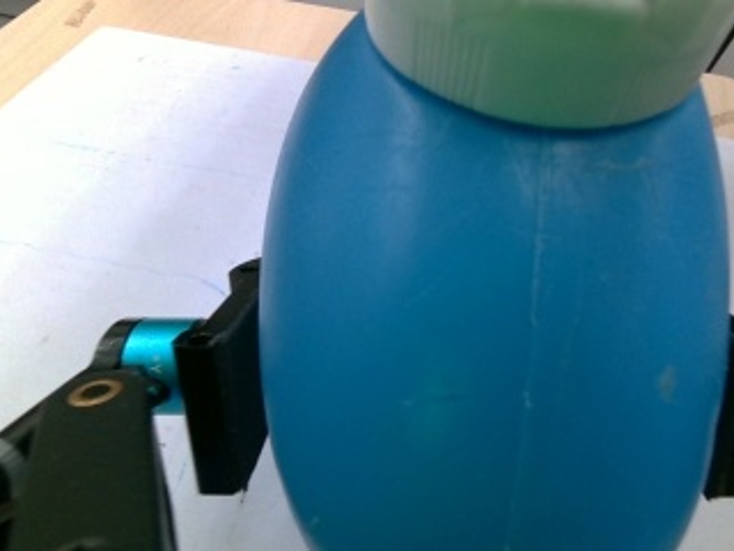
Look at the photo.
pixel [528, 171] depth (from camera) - 6.0 centimeters
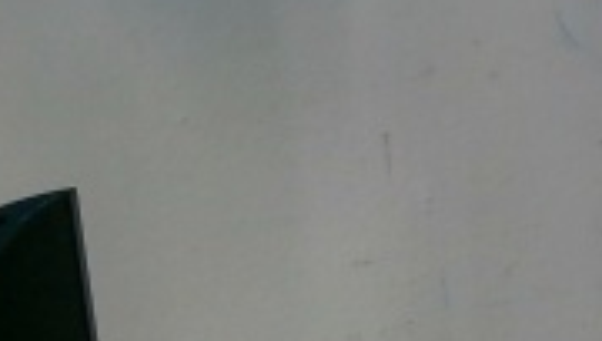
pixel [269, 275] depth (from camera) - 26.0 centimeters
